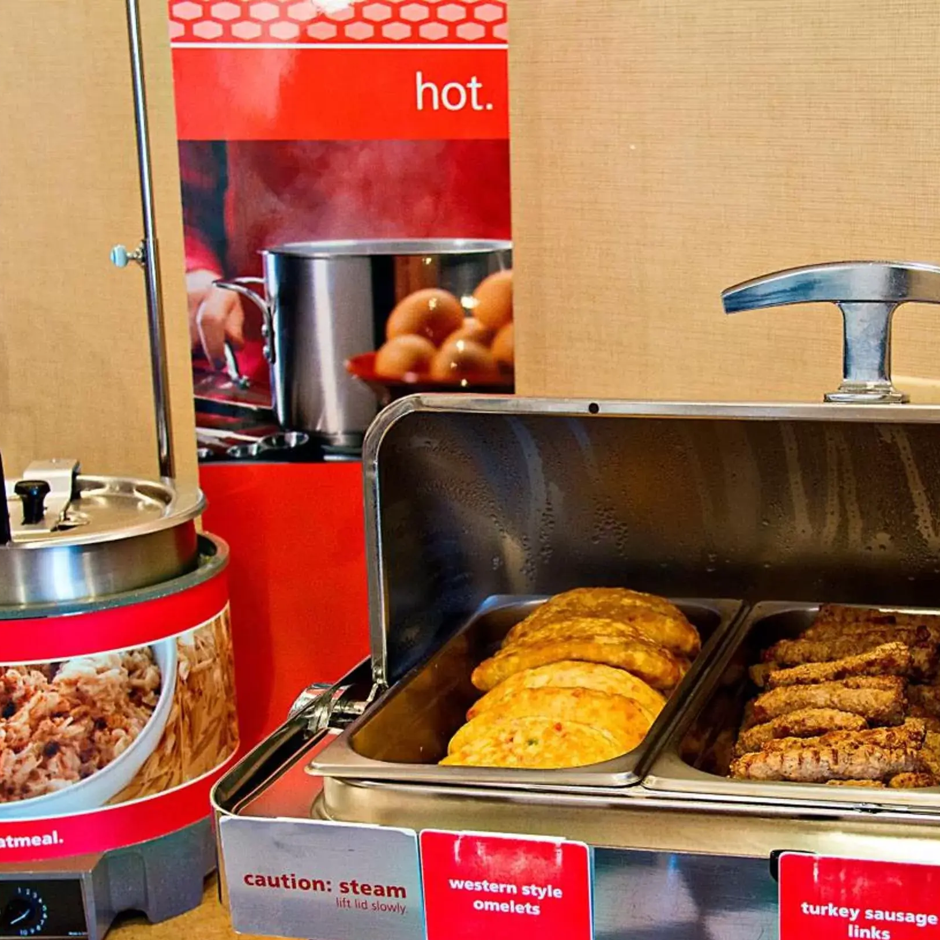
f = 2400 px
Operator: The stainless steel food pan near (450, 695) — depth?
Robot: 1.61 m from the camera.
